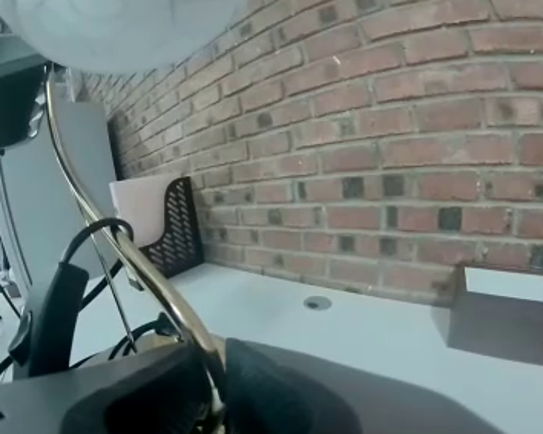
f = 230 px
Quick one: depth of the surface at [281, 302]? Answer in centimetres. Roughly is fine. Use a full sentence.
The surface at [281, 302] has a depth from the camera of 50 centimetres.

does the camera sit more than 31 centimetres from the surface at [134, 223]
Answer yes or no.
yes

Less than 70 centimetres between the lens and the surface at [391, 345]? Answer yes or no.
yes

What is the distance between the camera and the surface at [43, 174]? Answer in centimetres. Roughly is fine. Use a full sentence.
Relative to the camera, the surface at [43, 174] sits at a depth of 63 centimetres.

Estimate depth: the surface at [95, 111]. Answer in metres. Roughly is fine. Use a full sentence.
The distance between the lens and the surface at [95, 111] is 0.82 metres.

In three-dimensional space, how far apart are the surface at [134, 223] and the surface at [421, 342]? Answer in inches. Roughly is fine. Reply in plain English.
Straight-line distance, the surface at [134, 223] to the surface at [421, 342]: 28 inches.

